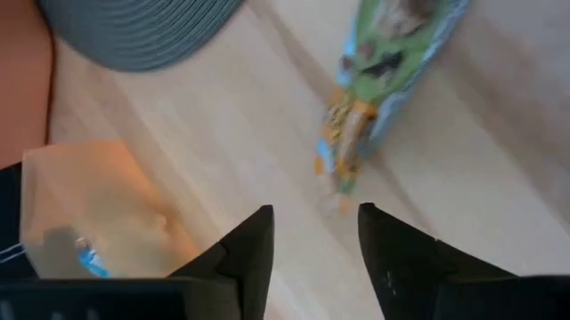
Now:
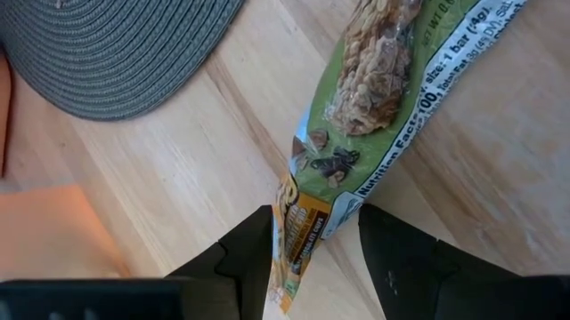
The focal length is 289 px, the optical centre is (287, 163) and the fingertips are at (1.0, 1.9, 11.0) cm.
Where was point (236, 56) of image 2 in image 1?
out of view
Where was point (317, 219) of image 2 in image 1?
[367, 121]
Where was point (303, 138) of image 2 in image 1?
[351, 54]
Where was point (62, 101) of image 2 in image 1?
[103, 58]
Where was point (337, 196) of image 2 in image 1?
[384, 97]
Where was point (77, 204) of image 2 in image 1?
[123, 156]
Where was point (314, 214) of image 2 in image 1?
[365, 117]
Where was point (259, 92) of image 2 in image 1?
[300, 16]
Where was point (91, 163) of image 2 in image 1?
[135, 117]
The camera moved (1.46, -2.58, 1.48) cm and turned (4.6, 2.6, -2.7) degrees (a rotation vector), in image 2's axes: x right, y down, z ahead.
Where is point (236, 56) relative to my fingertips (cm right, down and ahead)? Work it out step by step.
In image 1: out of view, so can't triangulate
Estimated depth ~ 11.8 cm
Right of the camera = (x - centre x) * depth / focal length = (236 - 287) * 11.8 / 289 = -2.1 cm
Down from the camera = (y - centre y) * depth / focal length = (56 - 163) * 11.8 / 289 = -4.4 cm
From the fingertips = (right, down, depth) - fingertips = (-2.1, -4.4, 11.8) - (1.0, 1.9, 11.0) = (-3.1, -6.3, 0.8) cm
Between the fingers? no
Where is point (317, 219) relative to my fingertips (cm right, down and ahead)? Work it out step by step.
In image 1: (367, 121)
Lens distortion: small
Corrected for the turn = (367, 121) rotated by (-4.6, -2.6, 2.7) degrees = (354, 148)
Shift in y = 148 - 219 = -71 px
Pixels from centre = 148 - 163 = -15 px
Depth = (focal length * move down - pixels from centre * move ahead) / shift = (289 * (-2.58) - (-15) * 1.48) / (-71) = (-745.62 - (-22.2)) / (-71) = -723.42 / (-71) = 10.2 cm
Right of the camera = (x - centre x) * depth / focal length = (317 - 287) * 10.2 / 289 = 1.1 cm
Down from the camera = (y - centre y) * depth / focal length = (219 - 163) * 10.2 / 289 = 2.0 cm
From the fingertips = (right, down, depth) - fingertips = (1.1, 2.0, 10.2) - (1.0, 1.9, 11.0) = (0.1, 0.1, -0.8) cm
Between the fingers? yes
